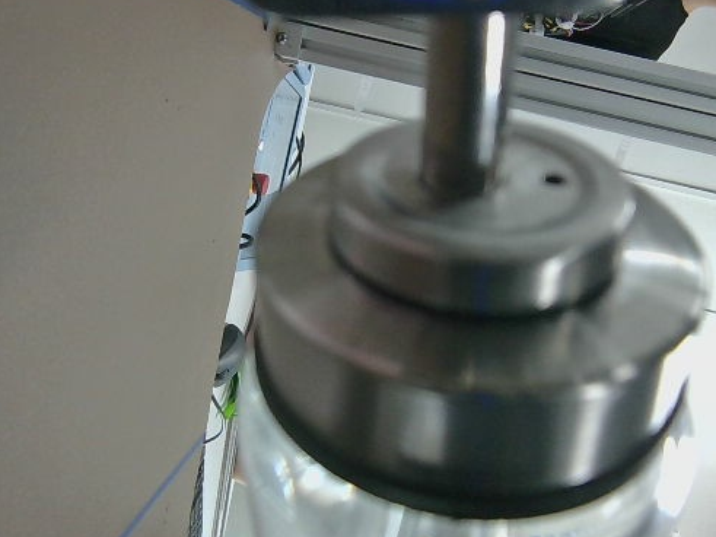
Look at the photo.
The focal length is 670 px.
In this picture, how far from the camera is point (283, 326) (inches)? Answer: Approximately 6 inches.
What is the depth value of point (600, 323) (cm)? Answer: Approximately 16 centimetres.
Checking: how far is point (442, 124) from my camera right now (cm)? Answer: Approximately 16 centimetres.
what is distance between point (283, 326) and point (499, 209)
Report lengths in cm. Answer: Approximately 6 centimetres.
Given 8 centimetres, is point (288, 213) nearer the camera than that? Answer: Nope.
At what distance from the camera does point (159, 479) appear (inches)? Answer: Approximately 23 inches.
